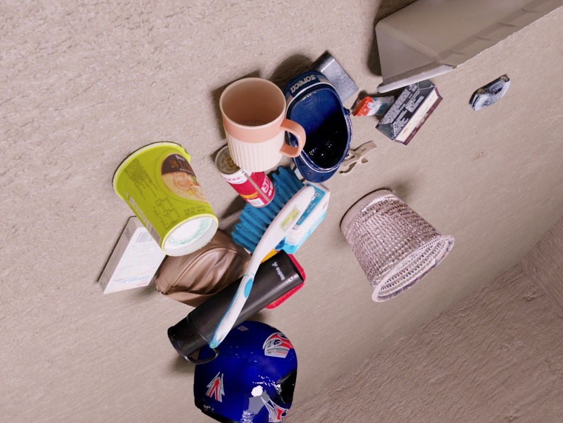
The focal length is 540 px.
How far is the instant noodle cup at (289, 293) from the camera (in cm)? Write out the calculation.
Opposite edges: (292, 254), (269, 309)
Real size ≈ 12.7 cm
Apparent size = √((292 - 269)² + (309 - 254)²) = 60 px
Distance from the camera = focal length × real size / apparent size = 540 × 12.7 / 60 = 114.3 cm
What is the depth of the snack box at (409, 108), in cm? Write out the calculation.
Opposite edges: (432, 82), (389, 138)
Real size ≈ 12.3 cm
Apparent size = √((432 - 389)² + (138 - 82)²) = 71 px
Distance from the camera = focal length × real size / apparent size = 540 × 12.3 / 71 = 93.5 cm
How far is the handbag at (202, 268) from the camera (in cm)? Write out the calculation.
Opposite edges: (162, 294), (236, 244)
Real size ≈ 16.2 cm
Apparent size = √((236 - 162)² + (294 - 244)²) = 89 px
Distance from the camera = focal length × real size / apparent size = 540 × 16.2 / 89 = 98.3 cm
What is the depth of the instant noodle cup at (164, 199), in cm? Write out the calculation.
Opposite edges: (134, 151), (207, 243)
Real size ≈ 15.7 cm
Apparent size = √((207 - 134)² + (243 - 151)²) = 117 px
Distance from the camera = focal length × real size / apparent size = 540 × 15.7 / 117 = 72.5 cm
